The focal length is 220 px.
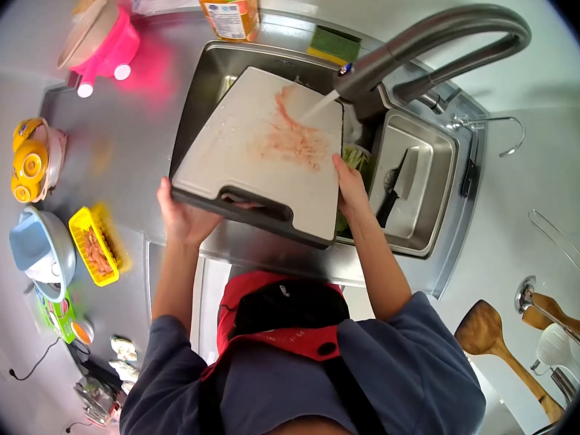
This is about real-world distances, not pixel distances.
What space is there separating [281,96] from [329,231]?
0.31m

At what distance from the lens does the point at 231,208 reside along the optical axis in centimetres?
31.5

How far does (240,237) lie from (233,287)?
182 mm

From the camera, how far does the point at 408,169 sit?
23.18 inches

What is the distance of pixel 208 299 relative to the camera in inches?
54.88

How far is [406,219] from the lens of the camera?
0.62 meters

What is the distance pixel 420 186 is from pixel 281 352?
60.6 centimetres

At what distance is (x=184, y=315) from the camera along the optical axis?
346 mm

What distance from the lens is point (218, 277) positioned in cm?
138.6

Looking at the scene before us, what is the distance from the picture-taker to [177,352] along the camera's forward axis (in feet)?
0.85

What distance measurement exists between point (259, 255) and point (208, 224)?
0.856ft

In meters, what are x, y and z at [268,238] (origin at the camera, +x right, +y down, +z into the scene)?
(-0.056, 0.055, 0.577)

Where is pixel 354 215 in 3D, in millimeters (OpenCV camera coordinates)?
(112, -3, 377)

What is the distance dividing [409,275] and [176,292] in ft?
2.20

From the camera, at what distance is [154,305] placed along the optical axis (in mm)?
320

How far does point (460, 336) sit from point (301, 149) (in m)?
0.46

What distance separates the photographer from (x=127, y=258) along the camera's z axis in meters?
0.49

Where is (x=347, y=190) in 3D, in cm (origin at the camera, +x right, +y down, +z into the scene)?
(10.0, -4.6, 37.8)
